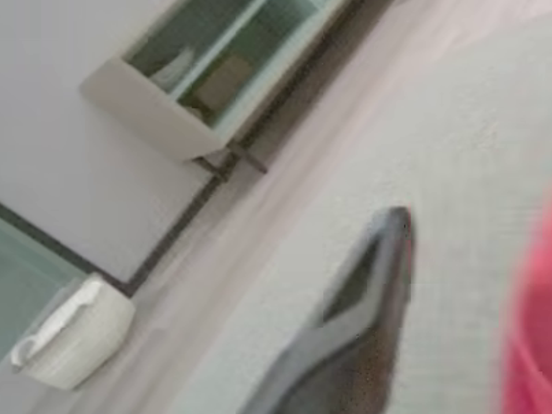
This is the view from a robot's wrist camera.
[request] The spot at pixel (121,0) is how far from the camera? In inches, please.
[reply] 89.1 inches
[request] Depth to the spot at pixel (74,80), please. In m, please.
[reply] 2.230 metres
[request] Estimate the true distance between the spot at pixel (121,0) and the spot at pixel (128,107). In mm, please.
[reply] 352 millimetres
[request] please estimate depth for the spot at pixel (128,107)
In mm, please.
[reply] 2173 millimetres
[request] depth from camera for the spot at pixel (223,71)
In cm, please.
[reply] 229.2 centimetres
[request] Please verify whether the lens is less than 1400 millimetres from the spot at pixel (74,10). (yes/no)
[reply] no
